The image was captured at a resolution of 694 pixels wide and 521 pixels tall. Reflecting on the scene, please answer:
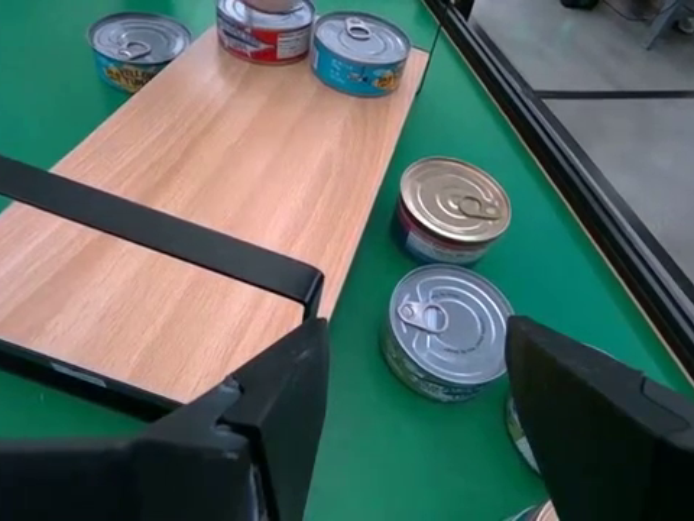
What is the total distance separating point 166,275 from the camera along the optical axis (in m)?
0.27

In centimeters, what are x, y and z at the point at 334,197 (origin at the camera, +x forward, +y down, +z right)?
(32.6, -4.3, -0.8)

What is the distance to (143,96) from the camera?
0.36m

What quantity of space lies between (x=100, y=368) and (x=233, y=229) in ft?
0.35

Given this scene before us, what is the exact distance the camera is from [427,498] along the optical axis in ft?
0.85

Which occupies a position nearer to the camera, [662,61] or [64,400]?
[64,400]

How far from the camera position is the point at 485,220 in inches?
13.54

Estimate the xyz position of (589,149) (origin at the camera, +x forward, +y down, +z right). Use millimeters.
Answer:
(2121, -509, 1115)

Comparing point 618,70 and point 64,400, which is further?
point 618,70

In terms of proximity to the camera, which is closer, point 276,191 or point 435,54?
point 276,191

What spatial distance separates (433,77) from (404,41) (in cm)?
13.9

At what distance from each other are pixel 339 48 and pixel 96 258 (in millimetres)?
252

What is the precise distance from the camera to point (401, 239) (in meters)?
0.36

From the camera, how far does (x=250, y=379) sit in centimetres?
7.5

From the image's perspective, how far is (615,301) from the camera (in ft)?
1.22

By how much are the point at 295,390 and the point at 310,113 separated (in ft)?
1.10

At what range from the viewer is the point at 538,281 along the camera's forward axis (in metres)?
0.37
